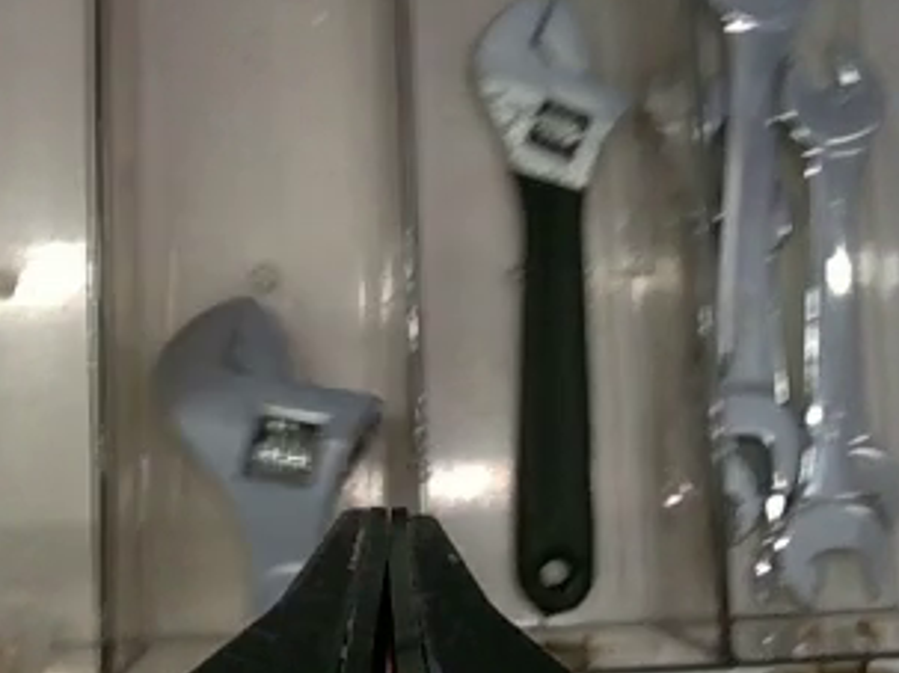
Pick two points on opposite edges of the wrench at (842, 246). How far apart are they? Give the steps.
Real size ~ 15.9 cm
Endpoints: (833, 556), (849, 58)
Apparent size = sqrt((849 - 833)**2 + (556 - 58)**2) = 498 px
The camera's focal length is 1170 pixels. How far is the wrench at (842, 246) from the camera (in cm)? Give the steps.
Distance from the camera = focal length * real size / apparent size = 1170 * 15.9 / 498 = 37.4 cm
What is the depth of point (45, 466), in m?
0.352
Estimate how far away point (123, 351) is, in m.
0.357
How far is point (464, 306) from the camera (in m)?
0.366
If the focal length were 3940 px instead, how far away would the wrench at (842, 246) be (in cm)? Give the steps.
Distance from the camera = focal length * real size / apparent size = 3940 * 15.9 / 498 = 125.8 cm
